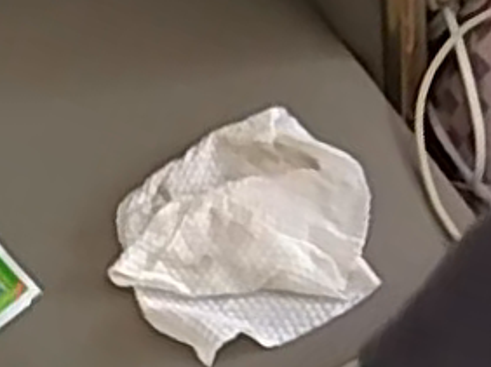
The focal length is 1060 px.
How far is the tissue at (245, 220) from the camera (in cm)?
49.5
